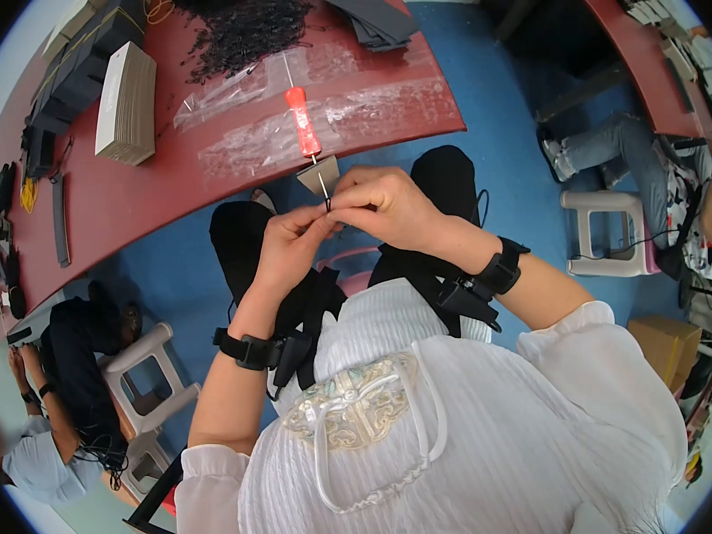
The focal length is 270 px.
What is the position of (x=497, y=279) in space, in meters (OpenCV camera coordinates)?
(0.136, 0.012, 0.240)

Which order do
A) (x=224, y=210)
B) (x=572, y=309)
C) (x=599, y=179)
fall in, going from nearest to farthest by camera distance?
1. (x=572, y=309)
2. (x=224, y=210)
3. (x=599, y=179)

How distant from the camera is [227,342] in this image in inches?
10.30

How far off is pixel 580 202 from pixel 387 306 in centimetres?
107.4

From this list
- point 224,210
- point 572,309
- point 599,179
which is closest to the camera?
point 572,309

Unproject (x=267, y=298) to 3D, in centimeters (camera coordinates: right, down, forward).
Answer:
(-8.8, 3.1, 26.2)

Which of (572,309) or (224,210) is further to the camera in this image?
(224,210)

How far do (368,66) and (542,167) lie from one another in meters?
1.063

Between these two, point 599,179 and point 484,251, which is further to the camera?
point 599,179

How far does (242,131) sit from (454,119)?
17.9cm

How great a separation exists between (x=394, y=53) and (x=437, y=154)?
343mm

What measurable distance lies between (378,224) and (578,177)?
1.244 m

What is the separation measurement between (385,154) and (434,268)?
0.638 meters

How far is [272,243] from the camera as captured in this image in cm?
26.8

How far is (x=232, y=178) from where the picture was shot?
0.202m

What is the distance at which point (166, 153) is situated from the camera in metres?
0.199

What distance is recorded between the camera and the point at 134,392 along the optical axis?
2.985ft

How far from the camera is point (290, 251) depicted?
267 mm

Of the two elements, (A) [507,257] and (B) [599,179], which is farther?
(B) [599,179]

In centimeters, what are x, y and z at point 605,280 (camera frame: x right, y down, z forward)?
(99.6, 6.0, 75.1)

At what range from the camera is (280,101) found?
0.630 ft

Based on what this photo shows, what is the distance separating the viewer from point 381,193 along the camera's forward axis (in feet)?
0.736

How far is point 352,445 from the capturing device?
0.171 metres
